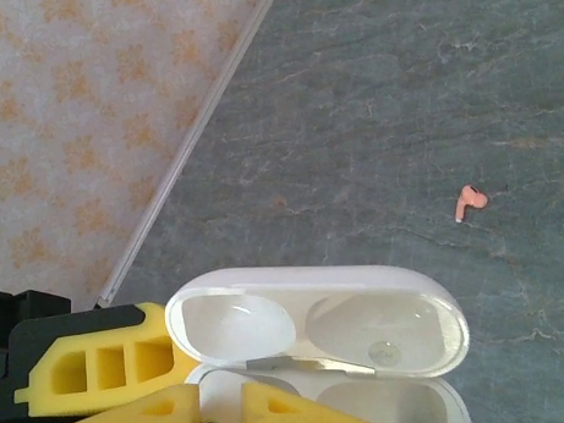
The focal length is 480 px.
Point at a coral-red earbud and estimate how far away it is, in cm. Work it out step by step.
Location: (469, 197)
Edges: (458, 223), (478, 190)
Size in the image = √((478 - 458)² + (223 - 190)²) = 39 px
Real size ≈ 3.2 cm
Distance from the camera = focal length × real size / size in the image = 480 × 3.2 / 39 = 39.4 cm
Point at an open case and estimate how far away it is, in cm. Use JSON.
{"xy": [390, 407], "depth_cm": 9.7}
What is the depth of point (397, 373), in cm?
9.4
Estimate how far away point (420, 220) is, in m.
0.436
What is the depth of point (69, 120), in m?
0.620
